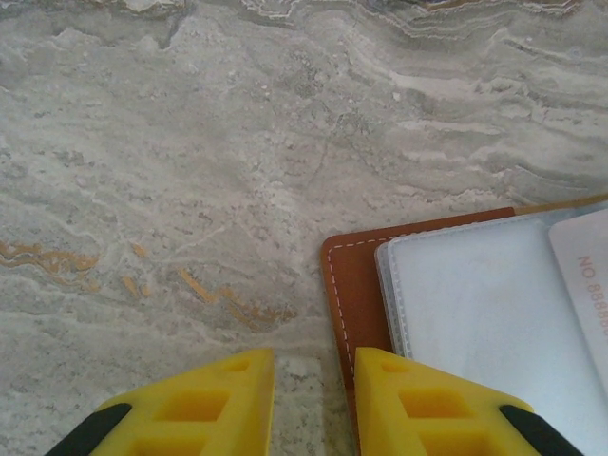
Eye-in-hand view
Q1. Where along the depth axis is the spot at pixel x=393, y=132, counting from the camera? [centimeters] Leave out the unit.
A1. 11.4

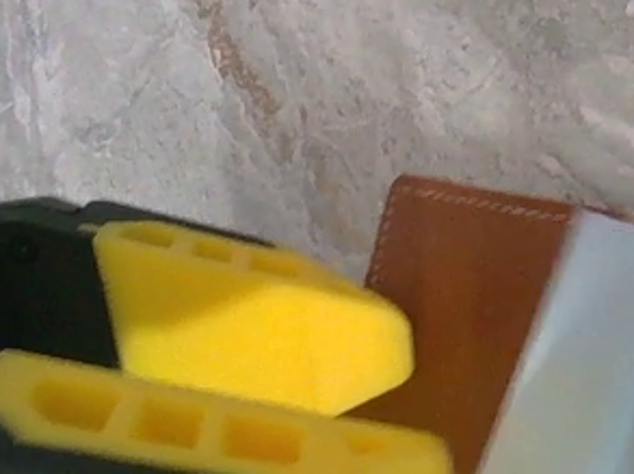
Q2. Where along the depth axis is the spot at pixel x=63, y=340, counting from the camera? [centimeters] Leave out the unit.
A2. 16.3

